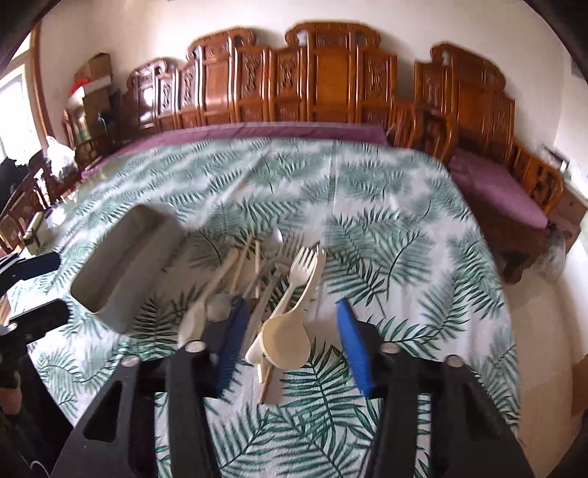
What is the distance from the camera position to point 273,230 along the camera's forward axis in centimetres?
34.2

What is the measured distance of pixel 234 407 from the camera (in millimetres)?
174

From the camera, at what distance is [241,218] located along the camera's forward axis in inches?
14.45

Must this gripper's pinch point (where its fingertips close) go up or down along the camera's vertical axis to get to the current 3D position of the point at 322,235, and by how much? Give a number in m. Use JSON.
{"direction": "up", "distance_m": 0.056}

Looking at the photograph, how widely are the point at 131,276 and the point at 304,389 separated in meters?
0.24

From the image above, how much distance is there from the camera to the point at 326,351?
21.4cm

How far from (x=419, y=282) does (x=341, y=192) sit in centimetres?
22.3

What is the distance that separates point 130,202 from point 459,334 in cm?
68.3

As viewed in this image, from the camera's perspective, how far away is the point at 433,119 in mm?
598

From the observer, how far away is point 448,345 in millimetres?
199

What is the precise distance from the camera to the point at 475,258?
0.28m

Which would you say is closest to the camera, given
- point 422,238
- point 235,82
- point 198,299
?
point 198,299

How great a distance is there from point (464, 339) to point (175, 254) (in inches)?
16.50

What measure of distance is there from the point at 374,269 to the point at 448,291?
112mm

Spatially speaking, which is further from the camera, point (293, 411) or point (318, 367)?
point (318, 367)

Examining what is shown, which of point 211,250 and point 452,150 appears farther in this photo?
point 452,150

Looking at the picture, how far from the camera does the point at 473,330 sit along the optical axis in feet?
0.67

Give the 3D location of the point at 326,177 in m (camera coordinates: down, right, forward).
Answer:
(-0.146, 0.070, 0.449)

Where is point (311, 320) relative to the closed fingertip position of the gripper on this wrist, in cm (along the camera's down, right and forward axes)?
(4.3, 1.9, 11.1)

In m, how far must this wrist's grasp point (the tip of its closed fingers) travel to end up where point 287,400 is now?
0.12

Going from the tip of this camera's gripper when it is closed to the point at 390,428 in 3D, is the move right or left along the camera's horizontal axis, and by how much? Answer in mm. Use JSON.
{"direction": "right", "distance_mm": 24}

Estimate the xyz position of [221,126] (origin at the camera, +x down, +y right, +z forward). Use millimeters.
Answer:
(-734, -432, 1179)

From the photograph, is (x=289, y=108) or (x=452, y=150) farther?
(x=289, y=108)

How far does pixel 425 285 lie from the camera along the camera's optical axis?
26.0cm

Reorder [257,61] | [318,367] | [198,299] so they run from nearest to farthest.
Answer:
[318,367]
[198,299]
[257,61]

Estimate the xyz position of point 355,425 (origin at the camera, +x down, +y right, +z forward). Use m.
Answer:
(0.165, 0.058, 0.157)

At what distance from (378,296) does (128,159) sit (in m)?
1.00
